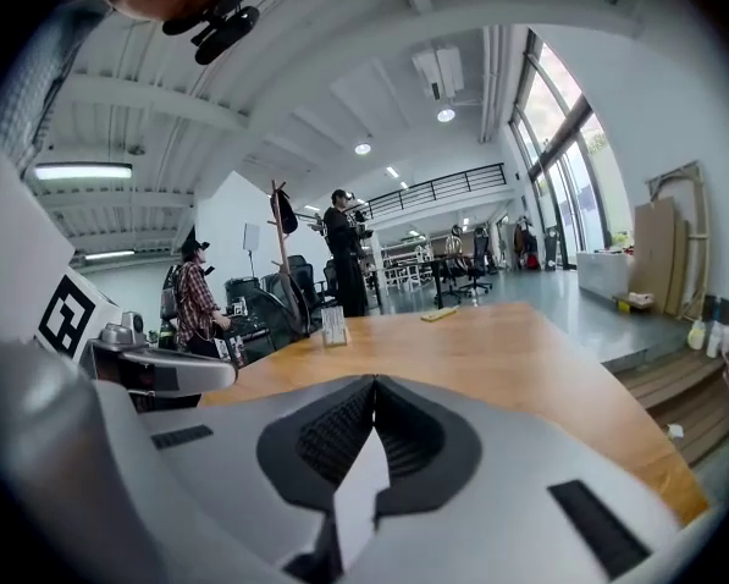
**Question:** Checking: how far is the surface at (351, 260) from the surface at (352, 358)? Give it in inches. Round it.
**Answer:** 58 in

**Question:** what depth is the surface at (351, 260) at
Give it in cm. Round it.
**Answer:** 191 cm

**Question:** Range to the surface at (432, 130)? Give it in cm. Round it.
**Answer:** 415 cm

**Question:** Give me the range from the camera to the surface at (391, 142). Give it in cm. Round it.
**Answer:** 457 cm

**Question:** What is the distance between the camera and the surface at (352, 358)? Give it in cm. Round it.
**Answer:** 54 cm

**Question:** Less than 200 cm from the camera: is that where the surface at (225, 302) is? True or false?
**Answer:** False

